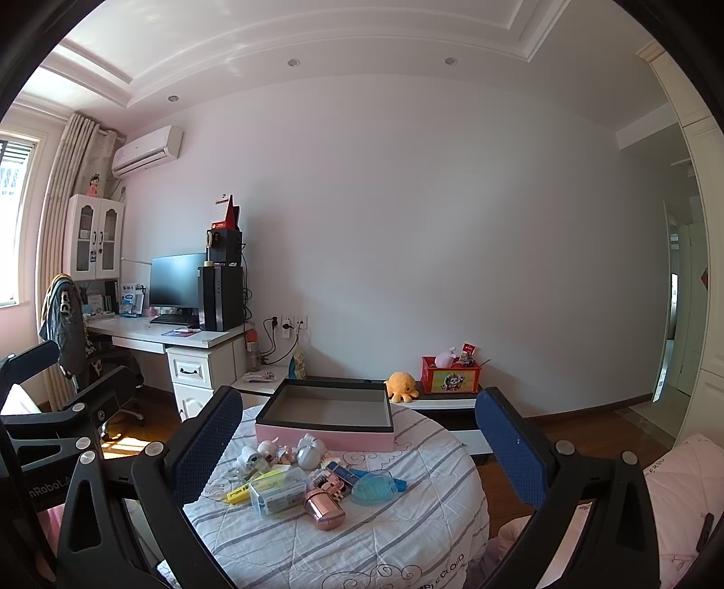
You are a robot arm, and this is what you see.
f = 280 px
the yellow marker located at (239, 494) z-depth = 33 centimetres
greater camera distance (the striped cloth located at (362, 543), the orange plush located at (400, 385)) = The orange plush
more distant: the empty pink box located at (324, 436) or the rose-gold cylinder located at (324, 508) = The empty pink box
